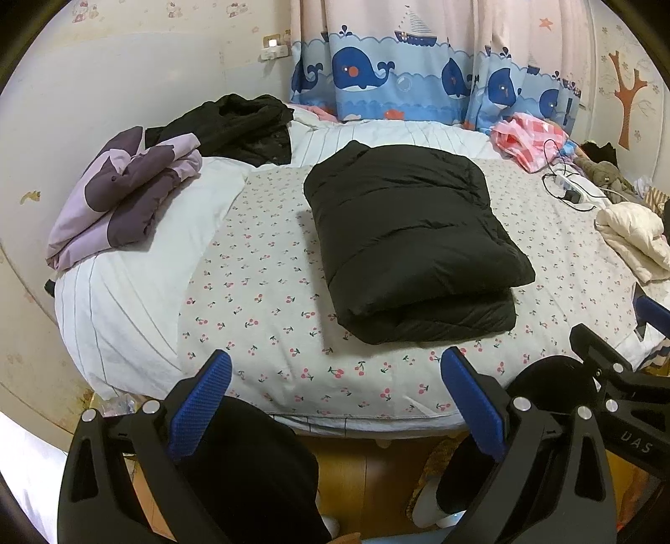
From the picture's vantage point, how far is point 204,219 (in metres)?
0.477

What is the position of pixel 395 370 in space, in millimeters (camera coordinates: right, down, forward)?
(73, 109, 294)

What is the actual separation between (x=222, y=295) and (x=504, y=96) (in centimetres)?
138.3

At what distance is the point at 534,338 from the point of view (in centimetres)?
28.7

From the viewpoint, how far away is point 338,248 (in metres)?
0.305

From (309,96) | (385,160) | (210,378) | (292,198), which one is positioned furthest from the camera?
(309,96)

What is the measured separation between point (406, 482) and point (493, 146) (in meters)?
1.238

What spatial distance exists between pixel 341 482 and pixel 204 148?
104.2 cm

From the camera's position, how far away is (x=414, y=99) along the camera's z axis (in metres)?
0.982

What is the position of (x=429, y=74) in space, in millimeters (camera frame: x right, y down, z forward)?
(449, -987, 880)

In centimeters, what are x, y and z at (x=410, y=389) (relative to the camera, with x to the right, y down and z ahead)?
(9.1, 13.3, 28.7)

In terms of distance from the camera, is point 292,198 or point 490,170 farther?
point 490,170

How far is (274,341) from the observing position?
0.325m

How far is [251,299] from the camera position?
0.363 meters

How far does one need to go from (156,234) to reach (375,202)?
1.230ft

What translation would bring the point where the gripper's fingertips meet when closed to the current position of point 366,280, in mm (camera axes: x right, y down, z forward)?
(30, -34, 122)

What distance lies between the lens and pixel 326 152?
86.2 cm

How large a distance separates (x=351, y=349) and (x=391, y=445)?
472mm

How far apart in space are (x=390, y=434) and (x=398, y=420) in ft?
0.151

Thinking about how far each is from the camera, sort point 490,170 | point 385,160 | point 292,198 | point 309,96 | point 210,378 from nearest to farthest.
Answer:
1. point 210,378
2. point 385,160
3. point 292,198
4. point 490,170
5. point 309,96

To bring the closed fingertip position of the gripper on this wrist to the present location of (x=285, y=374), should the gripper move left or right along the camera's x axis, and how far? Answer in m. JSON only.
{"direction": "left", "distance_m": 0.064}

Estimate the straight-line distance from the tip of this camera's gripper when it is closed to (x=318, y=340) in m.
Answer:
0.193

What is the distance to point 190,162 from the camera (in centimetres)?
47.9

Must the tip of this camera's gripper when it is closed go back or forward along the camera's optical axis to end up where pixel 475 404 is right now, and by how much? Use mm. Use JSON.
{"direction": "back", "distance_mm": 57}

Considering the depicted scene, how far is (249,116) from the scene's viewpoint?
68.0 cm

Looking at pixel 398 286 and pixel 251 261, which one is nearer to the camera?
pixel 398 286

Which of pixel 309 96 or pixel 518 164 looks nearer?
pixel 518 164
